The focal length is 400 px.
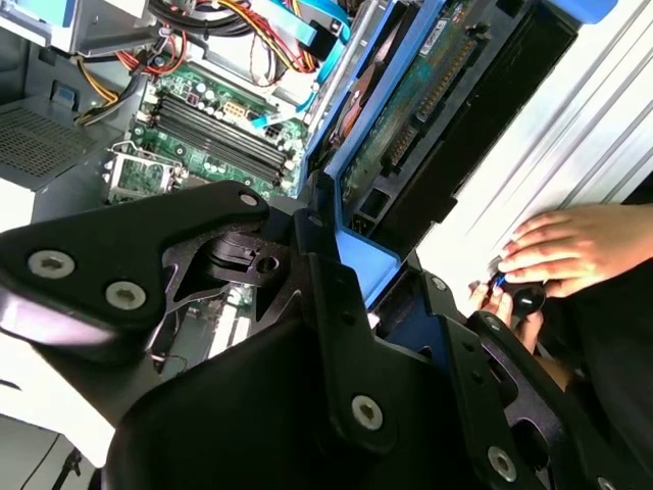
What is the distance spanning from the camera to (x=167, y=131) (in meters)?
0.396

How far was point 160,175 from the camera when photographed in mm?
424

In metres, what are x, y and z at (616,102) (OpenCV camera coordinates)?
(0.296, -0.143, 0.406)

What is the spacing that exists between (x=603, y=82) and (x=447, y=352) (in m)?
0.434

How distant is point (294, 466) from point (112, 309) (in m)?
0.037

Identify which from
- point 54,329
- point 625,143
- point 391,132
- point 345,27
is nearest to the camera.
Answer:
point 54,329

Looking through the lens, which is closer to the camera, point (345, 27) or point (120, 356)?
point (120, 356)

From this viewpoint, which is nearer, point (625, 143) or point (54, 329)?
point (54, 329)

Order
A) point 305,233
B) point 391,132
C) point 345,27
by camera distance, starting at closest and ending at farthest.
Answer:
point 305,233 < point 391,132 < point 345,27

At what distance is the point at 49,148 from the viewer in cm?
33.2

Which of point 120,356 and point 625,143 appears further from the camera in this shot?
point 625,143

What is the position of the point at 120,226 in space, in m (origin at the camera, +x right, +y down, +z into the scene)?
(-0.041, -0.003, 0.080)

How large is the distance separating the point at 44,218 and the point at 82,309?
1.031 ft

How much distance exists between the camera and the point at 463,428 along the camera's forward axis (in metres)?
0.074

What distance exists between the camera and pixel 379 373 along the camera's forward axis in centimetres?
7.5

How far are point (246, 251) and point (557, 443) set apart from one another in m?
0.088

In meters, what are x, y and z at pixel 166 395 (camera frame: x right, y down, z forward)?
(-0.024, 0.023, 0.061)

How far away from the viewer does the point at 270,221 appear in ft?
0.377

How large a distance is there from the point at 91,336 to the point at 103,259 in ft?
0.048

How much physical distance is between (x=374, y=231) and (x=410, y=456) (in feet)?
0.263

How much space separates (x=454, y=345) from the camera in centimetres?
9.4

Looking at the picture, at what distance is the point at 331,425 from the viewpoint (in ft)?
0.202

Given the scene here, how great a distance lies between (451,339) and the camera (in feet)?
0.317
